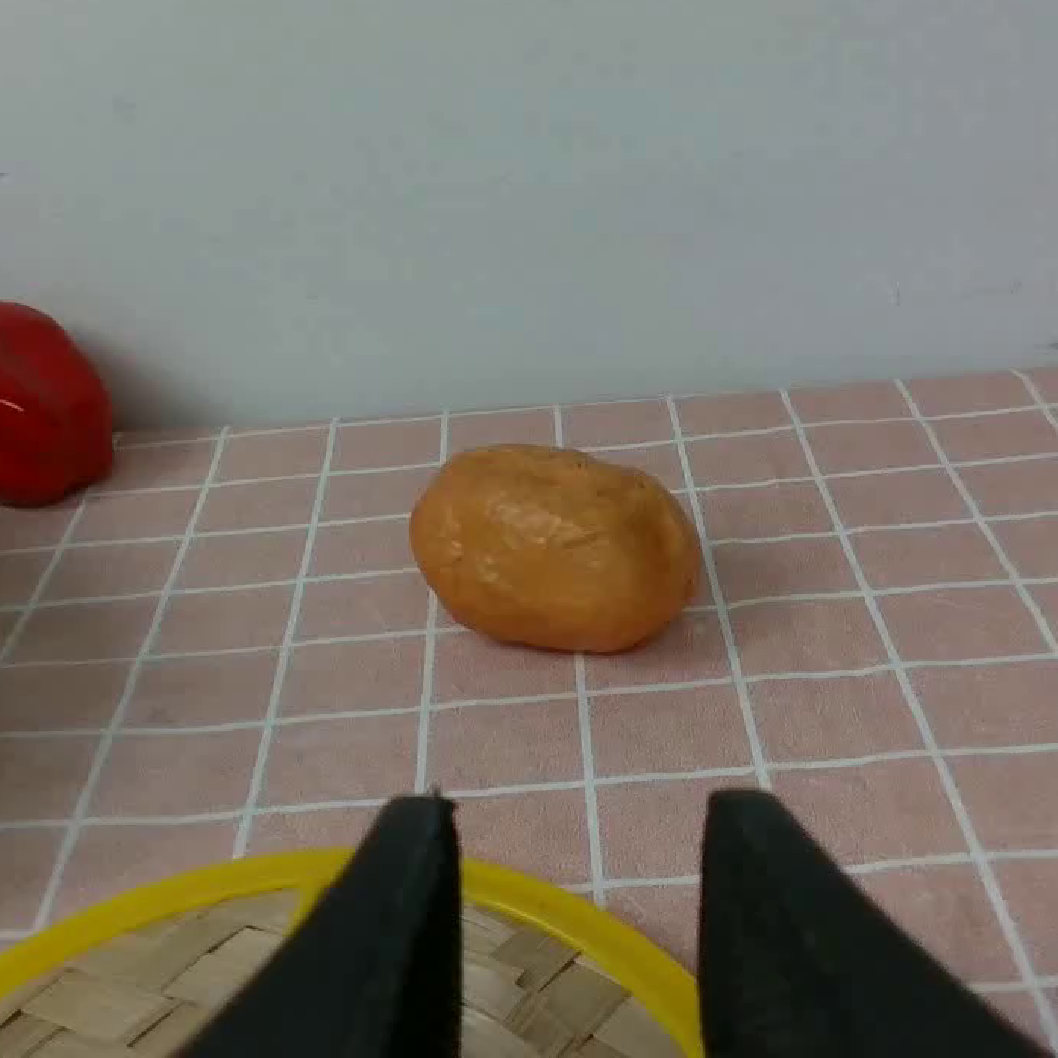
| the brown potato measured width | 56 millimeters |
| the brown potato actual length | 84 millimeters |
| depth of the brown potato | 368 millimeters |
